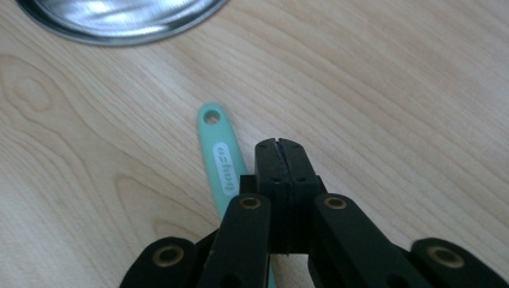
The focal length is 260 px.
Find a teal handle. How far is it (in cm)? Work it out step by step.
Position in the image: (222, 156)
Edge pixels: (205, 163), (242, 155)
Size in pixels = sqrt((242 - 205)**2 + (163 - 155)**2) = 38 px
True size ~ 1.7 cm
Depth = focal length * true size / size in pixels = 260 * 1.7 / 38 = 11.6 cm
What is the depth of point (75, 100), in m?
0.13
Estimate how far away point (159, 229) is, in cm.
11.6
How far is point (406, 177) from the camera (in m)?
0.13
